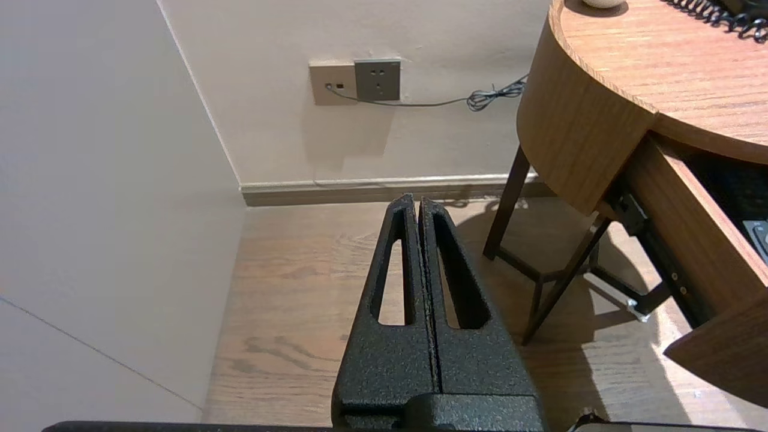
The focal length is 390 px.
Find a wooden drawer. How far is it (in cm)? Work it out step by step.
Position in the image: (723, 266)
Endpoints: (666, 242), (717, 205)
Apparent span = √((717 - 666)² + (242 - 205)²) = 63 px
True span ≈ 5.6 cm
Depth = focal length · true span / apparent span = 390 · 5.6 / 63 = 34.7 cm
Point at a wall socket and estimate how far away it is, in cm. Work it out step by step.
Position in the image: (366, 80)
Endpoints: (311, 85), (400, 79)
Apparent span = √((400 - 311)² + (85 - 79)²) = 89 px
True span ≈ 17.5 cm
Depth = focal length · true span / apparent span = 390 · 17.5 / 89 = 76.7 cm
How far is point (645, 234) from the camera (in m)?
0.406
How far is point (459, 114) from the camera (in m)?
0.844
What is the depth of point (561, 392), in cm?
74.9
